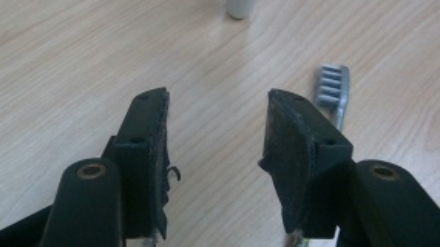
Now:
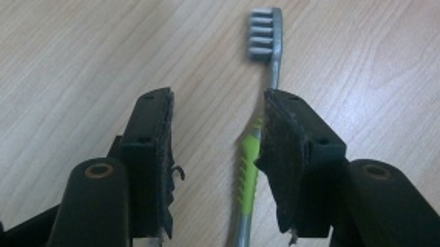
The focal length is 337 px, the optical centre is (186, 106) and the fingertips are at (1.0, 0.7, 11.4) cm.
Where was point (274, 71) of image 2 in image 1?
[338, 117]
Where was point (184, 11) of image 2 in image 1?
[262, 58]
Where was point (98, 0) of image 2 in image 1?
[191, 38]
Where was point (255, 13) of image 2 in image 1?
[325, 67]
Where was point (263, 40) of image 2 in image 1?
[331, 90]
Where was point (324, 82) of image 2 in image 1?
[383, 137]
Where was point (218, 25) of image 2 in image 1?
[290, 73]
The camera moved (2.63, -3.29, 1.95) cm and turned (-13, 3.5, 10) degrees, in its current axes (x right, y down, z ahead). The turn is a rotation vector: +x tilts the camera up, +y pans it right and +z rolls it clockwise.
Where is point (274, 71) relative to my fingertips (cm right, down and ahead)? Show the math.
Match in image 1: (338, 117)
Lens distortion: small
With the camera's turn undone = (338, 117) rotated by (13, -3.5, -10) degrees = (311, 16)
Disparity in y = 16 - 71 = -55 px
Pixels from centre = 16 - 106 = -90 px
Depth = (focal length * move down - pixels from centre * move ahead) / disparity = (337 * (-3.29) - (-90) * 1.95) / (-55) = (-1108.73 - (-175.5)) / (-55) = -933.23 / (-55) = 17.0 cm
Right of the camera = (x - centre x) * depth / focal length = (274 - 186) * 17.0 / 337 = 4.4 cm
Down from the camera = (y - centre y) * depth / focal length = (71 - 106) * 17.0 / 337 = -1.8 cm
Offset = (right, down, depth) - fingertips = (4.4, -1.8, 17.0) - (1.0, 0.7, 11.4) = (3.4, -2.5, 5.6) cm
If I closed now, would that point be between the fingertips? no
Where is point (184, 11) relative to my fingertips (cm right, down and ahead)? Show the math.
Match in image 1: (262, 58)
Lens distortion: small
With the camera's turn undone = (262, 58) rotated by (13, -3.5, -10) degrees = (228, -34)
Disparity in y = -34 - 11 = -45 px
Pixels from centre = -34 - 106 = -140 px
Depth = (focal length * move down - pixels from centre * move ahead) / disparity = (337 * (-3.29) - (-140) * 1.95) / (-45) = (-1108.73 - (-273)) / (-45) = -835.73 / (-45) = 18.6 cm
Right of the camera = (x - centre x) * depth / focal length = (184 - 186) * 18.6 / 337 = -0.1 cm
Down from the camera = (y - centre y) * depth / focal length = (11 - 106) * 18.6 / 337 = -5.2 cm
Offset = (right, down, depth) - fingertips = (-0.1, -5.2, 18.6) - (1.0, 0.7, 11.4) = (-1.1, -5.9, 7.2) cm
If I closed now, would that point be between the fingertips? no
